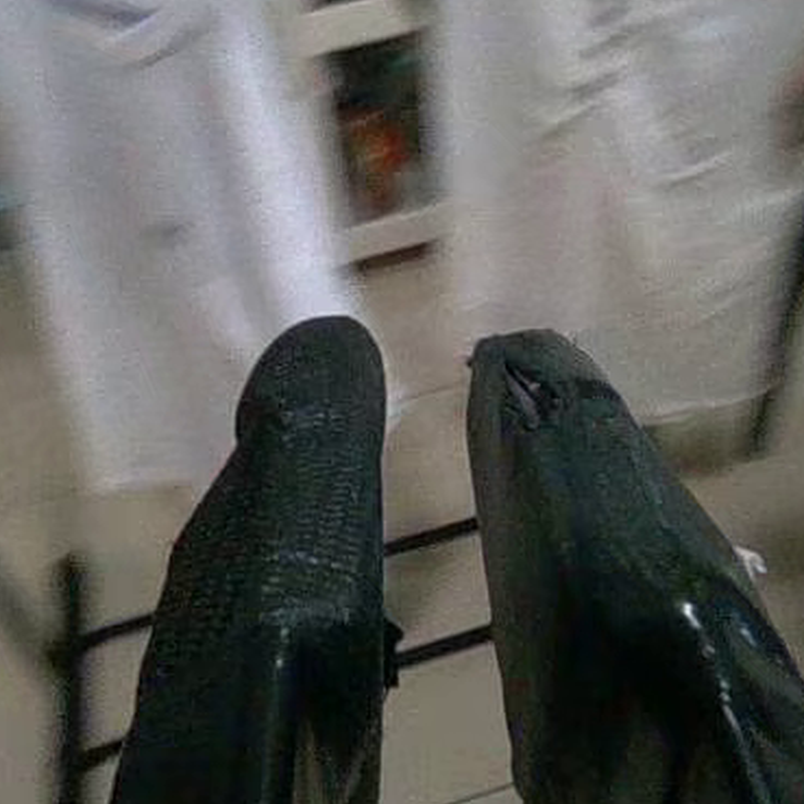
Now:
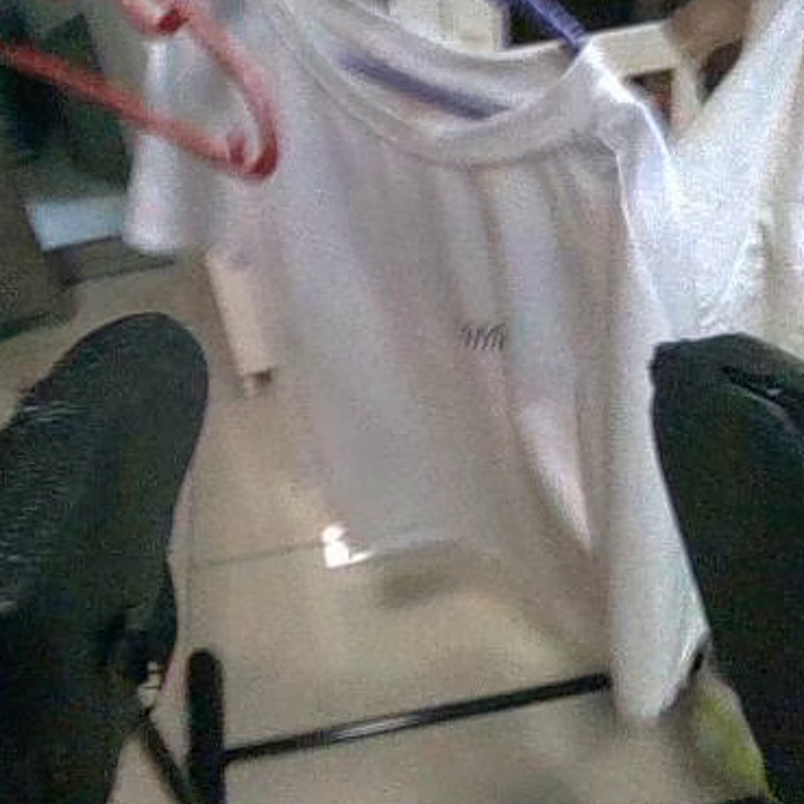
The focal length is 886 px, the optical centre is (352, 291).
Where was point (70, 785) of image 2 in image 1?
on the gripper
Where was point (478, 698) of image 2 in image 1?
hidden
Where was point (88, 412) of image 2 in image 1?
on the gripper
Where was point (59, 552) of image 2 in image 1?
on the gripper
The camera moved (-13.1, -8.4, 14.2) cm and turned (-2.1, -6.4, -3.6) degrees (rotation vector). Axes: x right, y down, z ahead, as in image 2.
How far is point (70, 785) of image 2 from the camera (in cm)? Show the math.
In image 1: it moves with the camera, so can't triangulate
Depth by eye ≈ 6.6 cm
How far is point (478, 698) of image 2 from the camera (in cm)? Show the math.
In image 1: hidden, so can't triangulate
Depth by eye ≈ 91.3 cm
